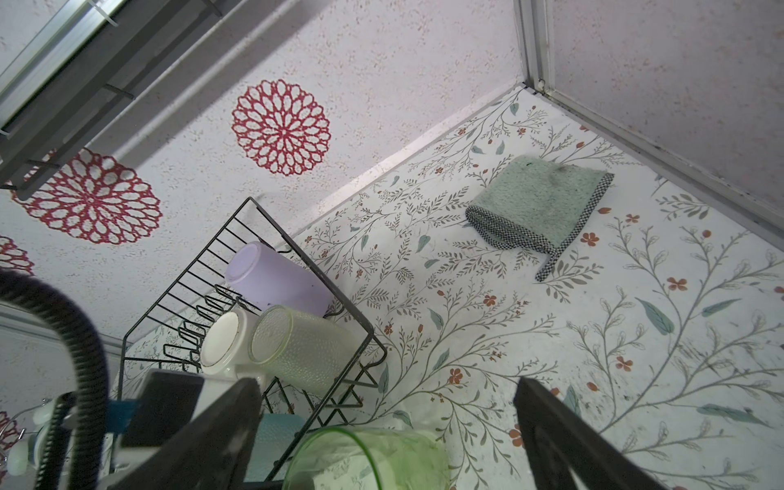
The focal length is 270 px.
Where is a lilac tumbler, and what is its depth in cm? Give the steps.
Pixel: (270, 281)
Edges: (231, 259), (325, 312)
Apparent size = √((325 − 231)² + (312 − 259)²) = 108 px
Actual size ≈ 14.4 cm
Depth = focal length × actual size / apparent size = 270 × 14.4 / 108 = 36.0 cm
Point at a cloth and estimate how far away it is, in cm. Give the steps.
Pixel: (532, 210)
Edges: (502, 248), (565, 165)
Apparent size = √((565 − 502)² + (248 − 165)²) = 104 px
Actual size ≈ 12.9 cm
Depth = focal length × actual size / apparent size = 270 × 12.9 / 104 = 33.5 cm
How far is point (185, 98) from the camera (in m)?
0.446
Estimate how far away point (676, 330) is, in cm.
23.6
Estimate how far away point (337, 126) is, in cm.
53.0
